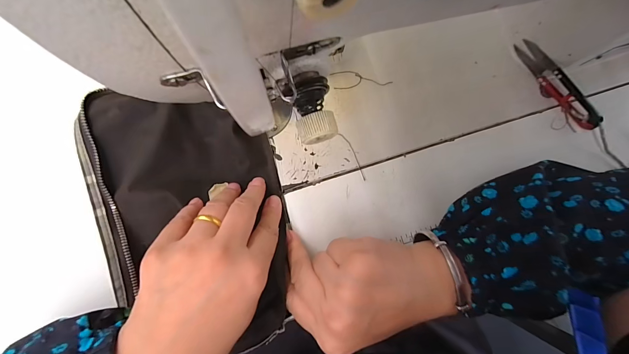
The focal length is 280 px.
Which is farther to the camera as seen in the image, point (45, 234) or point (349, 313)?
point (45, 234)

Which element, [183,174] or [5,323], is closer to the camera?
[183,174]

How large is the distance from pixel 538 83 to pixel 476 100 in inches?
2.47

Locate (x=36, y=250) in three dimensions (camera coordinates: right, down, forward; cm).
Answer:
(-39.4, 10.4, 39.5)

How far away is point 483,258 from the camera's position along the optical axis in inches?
7.70

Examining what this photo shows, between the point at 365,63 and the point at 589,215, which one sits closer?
the point at 589,215

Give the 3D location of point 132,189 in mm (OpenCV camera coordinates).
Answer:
(-152, 10, 231)

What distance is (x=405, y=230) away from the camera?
26.4 cm

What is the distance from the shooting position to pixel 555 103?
275 mm

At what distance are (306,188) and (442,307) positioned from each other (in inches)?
5.68

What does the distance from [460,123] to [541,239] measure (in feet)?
0.429

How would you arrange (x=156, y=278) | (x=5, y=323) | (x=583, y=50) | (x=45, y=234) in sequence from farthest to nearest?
(x=45, y=234) → (x=5, y=323) → (x=583, y=50) → (x=156, y=278)

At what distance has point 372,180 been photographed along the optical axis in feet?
0.873

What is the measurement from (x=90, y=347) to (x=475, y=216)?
27.3cm

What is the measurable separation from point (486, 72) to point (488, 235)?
6.76 inches

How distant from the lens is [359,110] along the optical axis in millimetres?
271

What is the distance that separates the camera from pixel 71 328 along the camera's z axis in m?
0.176

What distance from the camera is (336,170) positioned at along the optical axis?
0.267 m

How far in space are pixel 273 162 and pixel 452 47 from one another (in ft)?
0.696

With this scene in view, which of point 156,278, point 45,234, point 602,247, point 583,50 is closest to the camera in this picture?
point 156,278

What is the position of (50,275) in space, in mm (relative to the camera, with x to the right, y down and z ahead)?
(-379, 141, 399)

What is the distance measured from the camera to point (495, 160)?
266mm

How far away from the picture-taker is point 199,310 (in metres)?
0.168
